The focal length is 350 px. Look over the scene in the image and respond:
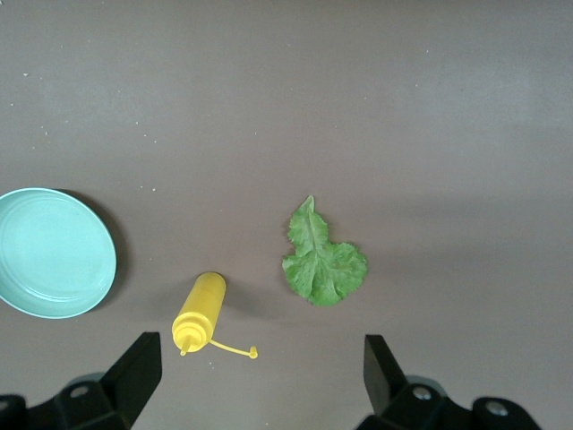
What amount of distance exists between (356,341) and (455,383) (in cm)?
19.3

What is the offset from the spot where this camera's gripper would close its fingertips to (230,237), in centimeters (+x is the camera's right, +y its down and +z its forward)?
(-7.7, -2.7, 35.9)

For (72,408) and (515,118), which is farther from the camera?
(515,118)

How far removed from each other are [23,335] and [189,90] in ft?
1.549

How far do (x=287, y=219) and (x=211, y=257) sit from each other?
13.0 centimetres

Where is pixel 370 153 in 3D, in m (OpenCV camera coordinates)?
(0.118, -0.091, 0.501)

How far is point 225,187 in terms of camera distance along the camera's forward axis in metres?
0.506

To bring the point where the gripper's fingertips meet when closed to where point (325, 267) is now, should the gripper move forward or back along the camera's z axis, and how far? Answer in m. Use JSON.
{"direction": "forward", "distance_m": 0.360}

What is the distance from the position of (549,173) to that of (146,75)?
1.968ft

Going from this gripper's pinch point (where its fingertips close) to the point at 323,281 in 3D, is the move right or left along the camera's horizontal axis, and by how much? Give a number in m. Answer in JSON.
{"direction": "right", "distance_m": 0.064}

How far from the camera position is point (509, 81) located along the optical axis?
0.484 m

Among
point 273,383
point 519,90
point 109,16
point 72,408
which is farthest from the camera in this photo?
point 273,383

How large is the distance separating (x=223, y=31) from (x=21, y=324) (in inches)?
21.53

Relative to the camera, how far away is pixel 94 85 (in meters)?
0.471

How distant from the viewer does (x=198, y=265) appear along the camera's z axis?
1.745ft

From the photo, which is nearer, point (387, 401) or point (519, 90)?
point (387, 401)

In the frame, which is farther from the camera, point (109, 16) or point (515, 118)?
point (515, 118)

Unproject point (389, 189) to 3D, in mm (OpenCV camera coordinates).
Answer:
(149, -40, 513)

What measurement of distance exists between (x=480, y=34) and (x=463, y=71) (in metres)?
0.051

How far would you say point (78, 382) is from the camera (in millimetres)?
114

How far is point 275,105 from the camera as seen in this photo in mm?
482

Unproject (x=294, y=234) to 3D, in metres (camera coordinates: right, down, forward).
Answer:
(0.008, 0.027, 0.516)

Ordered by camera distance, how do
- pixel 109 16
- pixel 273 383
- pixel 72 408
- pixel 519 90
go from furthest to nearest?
pixel 273 383
pixel 519 90
pixel 109 16
pixel 72 408

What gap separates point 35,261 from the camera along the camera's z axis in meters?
0.519

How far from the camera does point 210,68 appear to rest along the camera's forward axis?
469mm

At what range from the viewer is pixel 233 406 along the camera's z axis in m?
0.591

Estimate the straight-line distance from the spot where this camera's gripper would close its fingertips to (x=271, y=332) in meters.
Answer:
0.418
